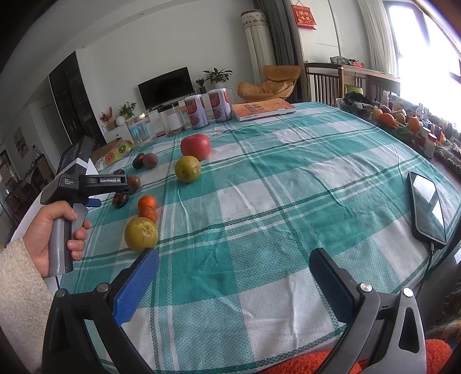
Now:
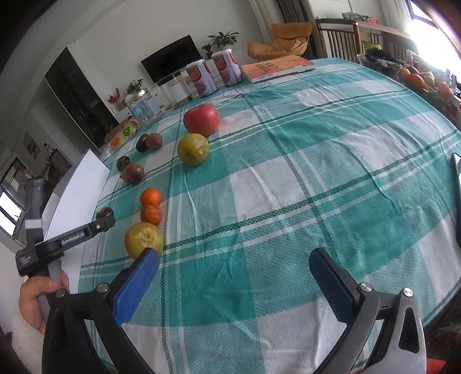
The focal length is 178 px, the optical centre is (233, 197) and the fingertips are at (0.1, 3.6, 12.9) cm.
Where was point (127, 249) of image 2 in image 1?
[126, 238]
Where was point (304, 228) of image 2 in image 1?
[275, 227]
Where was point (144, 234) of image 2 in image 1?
[144, 226]
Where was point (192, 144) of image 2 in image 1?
[188, 164]
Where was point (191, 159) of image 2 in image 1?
[186, 176]
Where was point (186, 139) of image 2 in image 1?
[184, 159]
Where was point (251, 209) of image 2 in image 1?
[233, 214]
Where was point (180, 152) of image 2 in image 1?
[177, 169]
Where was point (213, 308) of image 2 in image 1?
[201, 287]
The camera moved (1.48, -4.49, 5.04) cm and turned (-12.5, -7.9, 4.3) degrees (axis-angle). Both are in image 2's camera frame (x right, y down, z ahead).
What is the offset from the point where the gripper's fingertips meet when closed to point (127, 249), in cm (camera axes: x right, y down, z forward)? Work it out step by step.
Same point in image 1: (126, 238)
Lens distortion: noticeable, but triangulation still works here
With the camera's turn undone = (126, 238) rotated by (12.5, 7.9, -4.3) degrees = (161, 203)
Disparity in y = 203 - 249 = -46 px
Pixels from centre = 203 - 197 = 6 px
Depth = (focal length * move down - pixels from centre * move ahead) / disparity = (178 * (-4.49) - 6 * 5.04) / (-46) = (-799.22 - 30.24) / (-46) = -829.46 / (-46) = 18.0 cm
Right of the camera: about -12.7 cm
Down from the camera: about 6.2 cm
Offset = (right, down, depth) - fingertips = (-12.7, 6.2, 18.0) - (0.1, 3.6, 12.9) = (-12.8, 2.6, 5.1) cm
Between the fingers? no
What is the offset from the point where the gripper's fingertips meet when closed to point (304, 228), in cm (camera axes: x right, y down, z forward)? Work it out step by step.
Same point in image 1: (275, 227)
Lens distortion: small
With the camera's turn undone = (275, 227) rotated by (12.5, 7.9, -4.3) degrees = (302, 184)
Disparity in y = 184 - 228 = -44 px
Pixels from centre = 184 - 197 = -13 px
Depth = (focal length * move down - pixels from centre * move ahead) / disparity = (178 * (-4.49) - (-13) * 5.04) / (-44) = (-799.22 - (-65.52)) / (-44) = -733.7 / (-44) = 16.7 cm
Right of the camera: about 7.1 cm
Down from the camera: about 3.1 cm
Offset = (right, down, depth) - fingertips = (7.1, 3.1, 16.7) - (0.1, 3.6, 12.9) = (7.0, -0.5, 3.8) cm
Between the fingers? no
